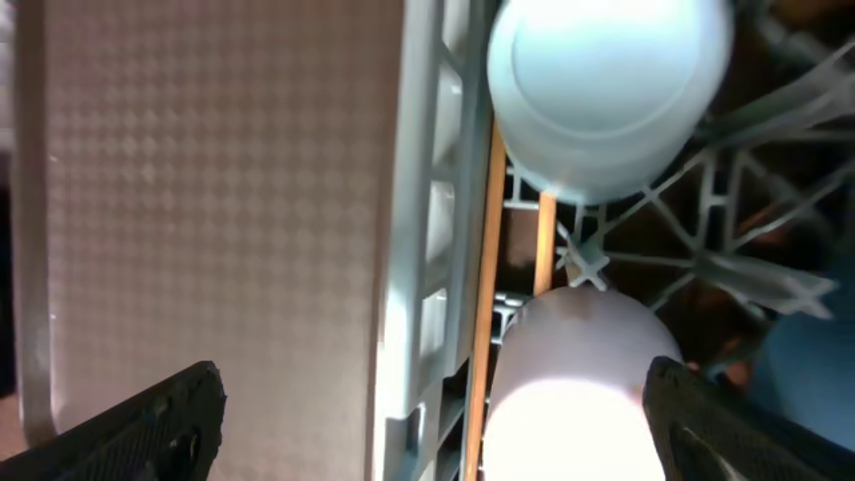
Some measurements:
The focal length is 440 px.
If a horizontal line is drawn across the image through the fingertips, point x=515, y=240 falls above it.
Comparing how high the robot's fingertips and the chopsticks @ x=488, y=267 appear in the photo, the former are lower.
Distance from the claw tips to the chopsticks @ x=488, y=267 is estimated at 5in.
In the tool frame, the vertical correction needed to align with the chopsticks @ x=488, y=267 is 1in down.
